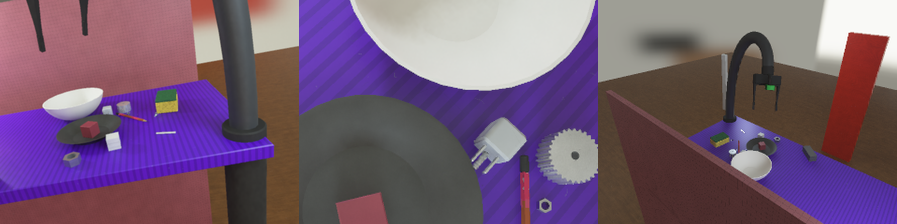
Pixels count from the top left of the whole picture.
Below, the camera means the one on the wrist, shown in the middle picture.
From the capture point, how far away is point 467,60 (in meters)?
0.364

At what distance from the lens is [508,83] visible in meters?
0.315

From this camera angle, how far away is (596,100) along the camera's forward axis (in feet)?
1.293

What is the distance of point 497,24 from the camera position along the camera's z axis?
38.2cm

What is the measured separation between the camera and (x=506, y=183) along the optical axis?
36.2cm

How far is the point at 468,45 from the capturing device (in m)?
0.372

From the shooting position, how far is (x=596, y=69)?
400 millimetres

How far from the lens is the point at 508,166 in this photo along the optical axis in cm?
36.5
